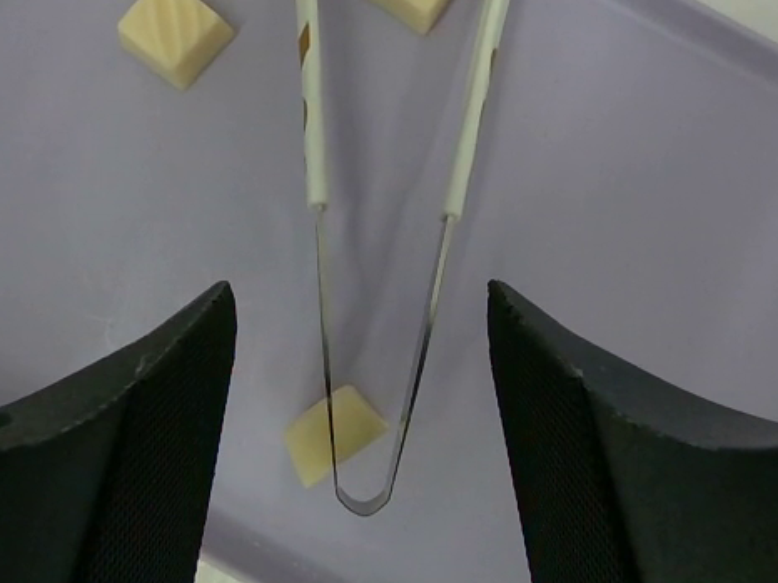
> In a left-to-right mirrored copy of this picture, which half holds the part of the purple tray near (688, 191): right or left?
left
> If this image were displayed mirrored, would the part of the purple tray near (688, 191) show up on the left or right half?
left
